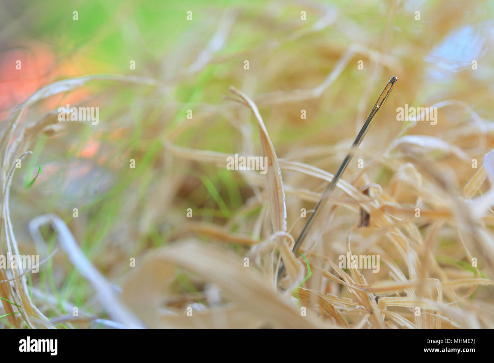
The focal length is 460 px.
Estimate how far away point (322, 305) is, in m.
0.08
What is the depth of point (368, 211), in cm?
7.9
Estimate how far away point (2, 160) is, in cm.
8.6
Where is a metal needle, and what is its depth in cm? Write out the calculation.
Position in the image: (342, 165)
Edges: (277, 278), (395, 77)
Apparent size = sqrt((395 - 277)^2 + (278 - 77)^2) = 233 px
Actual size ≈ 3.8 cm
Distance from the camera = focal length * actual size / apparent size = 460 * 3.8 / 233 = 7.5 cm
